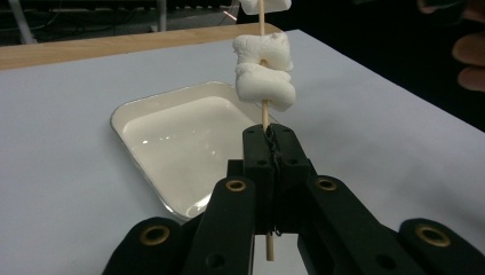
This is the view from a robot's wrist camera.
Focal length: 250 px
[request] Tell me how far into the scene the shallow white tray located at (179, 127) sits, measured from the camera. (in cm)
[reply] ~26cm
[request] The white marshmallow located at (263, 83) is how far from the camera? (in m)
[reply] ~0.09m
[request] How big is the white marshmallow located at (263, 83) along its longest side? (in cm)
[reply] ~2cm
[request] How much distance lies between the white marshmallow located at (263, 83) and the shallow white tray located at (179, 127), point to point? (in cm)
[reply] ~19cm
